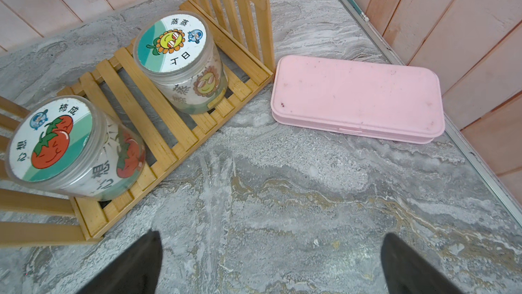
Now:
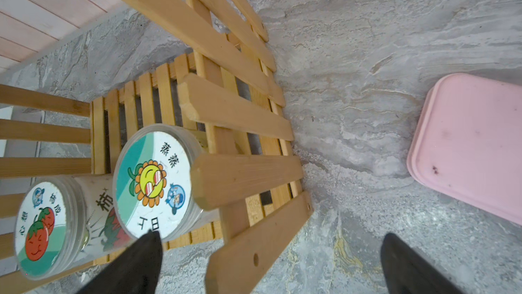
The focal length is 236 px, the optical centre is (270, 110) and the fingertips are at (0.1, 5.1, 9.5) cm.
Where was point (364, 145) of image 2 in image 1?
[246, 110]
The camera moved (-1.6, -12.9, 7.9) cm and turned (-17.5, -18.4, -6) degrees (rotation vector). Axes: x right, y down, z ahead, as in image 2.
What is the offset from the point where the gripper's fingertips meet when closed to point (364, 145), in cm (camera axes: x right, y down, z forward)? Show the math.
Match in image 1: (246, 110)
Lens distortion: small
Corrected for the turn = (246, 110) rotated by (17.5, 18.4, 6) degrees = (328, 36)
Disparity in y = 36 − 145 = -109 px
Pixels from centre = 36 − 110 = -74 px
Depth = (focal length × move down − pixels from centre × move ahead) ÷ disparity = (236 × (-12.9) − (-74) × 7.9) ÷ (-109) = (-3044.4 − (-584.6)) ÷ (-109) = -2459.8 ÷ (-109) = 22.6 cm
Right of the camera ≈ 9.1 cm
Down from the camera ≈ 3.1 cm
From the fingertips = (right, down, depth) − fingertips = (9.1, 3.1, 22.6) − (0.1, 5.1, 9.5) = (9.0, -2.0, 13.1) cm
Would the fingertips close on that exact spot? no
